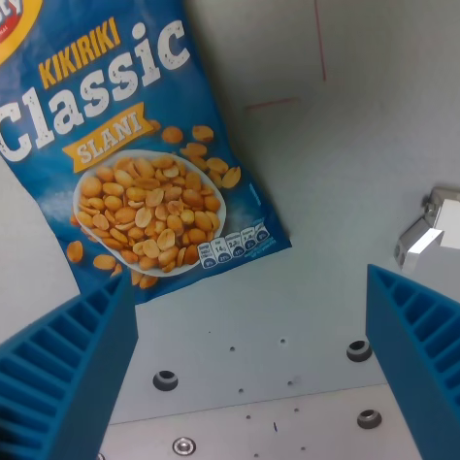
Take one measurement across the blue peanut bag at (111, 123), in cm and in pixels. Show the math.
Physical span ≈ 10.4 cm
Opposite edges: (11, 168), (207, 81)
Span in pixels = √((207 − 11)² + (168 − 81)²) = 214 px
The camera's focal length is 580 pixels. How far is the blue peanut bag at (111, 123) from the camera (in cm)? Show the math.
Distance from the camera = focal length × physical span ÷ span in pixels = 580 × 10.4 ÷ 214 = 28.2 cm
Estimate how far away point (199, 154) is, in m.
0.276
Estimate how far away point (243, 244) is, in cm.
30.3
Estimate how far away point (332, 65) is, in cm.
27.6
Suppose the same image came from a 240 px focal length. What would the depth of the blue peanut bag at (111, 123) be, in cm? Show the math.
Distance from the camera = focal length × physical span ÷ span in pixels = 240 × 10.4 ÷ 214 = 11.7 cm
